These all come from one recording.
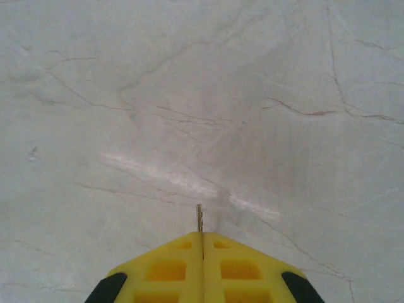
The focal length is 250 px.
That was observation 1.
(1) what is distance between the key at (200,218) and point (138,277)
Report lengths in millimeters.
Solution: 75
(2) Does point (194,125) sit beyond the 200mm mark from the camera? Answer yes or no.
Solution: no
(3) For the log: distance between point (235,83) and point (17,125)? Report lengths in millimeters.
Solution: 129
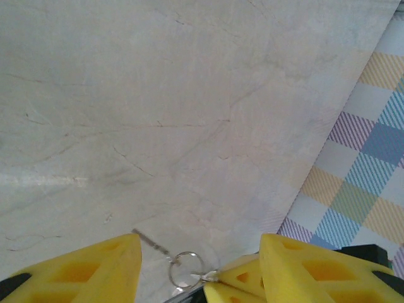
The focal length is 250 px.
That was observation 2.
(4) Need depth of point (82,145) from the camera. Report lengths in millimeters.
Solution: 165
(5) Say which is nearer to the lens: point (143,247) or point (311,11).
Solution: point (143,247)
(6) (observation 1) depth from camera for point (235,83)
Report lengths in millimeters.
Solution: 112
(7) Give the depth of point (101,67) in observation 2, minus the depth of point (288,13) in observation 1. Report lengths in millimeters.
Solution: 52
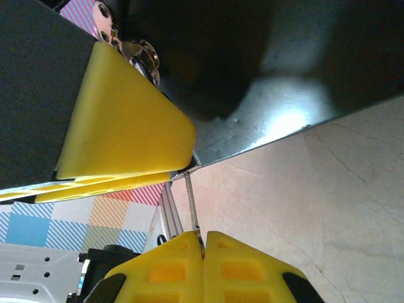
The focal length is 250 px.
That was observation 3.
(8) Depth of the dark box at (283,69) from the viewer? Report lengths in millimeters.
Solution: 71
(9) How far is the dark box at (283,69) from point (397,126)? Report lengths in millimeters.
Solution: 120
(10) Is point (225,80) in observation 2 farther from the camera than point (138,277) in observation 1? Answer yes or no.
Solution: yes
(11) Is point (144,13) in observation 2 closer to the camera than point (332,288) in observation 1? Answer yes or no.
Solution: no
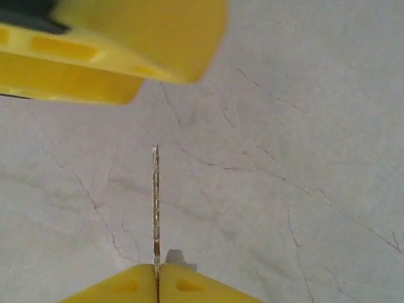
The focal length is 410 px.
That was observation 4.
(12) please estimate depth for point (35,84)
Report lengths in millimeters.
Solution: 106
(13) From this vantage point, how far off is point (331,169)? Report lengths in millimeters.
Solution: 193
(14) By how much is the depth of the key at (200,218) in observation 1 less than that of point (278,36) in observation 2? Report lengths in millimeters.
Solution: 146
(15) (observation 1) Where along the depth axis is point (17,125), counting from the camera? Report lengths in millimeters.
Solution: 145
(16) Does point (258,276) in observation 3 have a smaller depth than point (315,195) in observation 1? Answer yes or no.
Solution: yes
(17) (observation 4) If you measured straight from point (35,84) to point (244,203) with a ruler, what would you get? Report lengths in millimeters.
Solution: 124
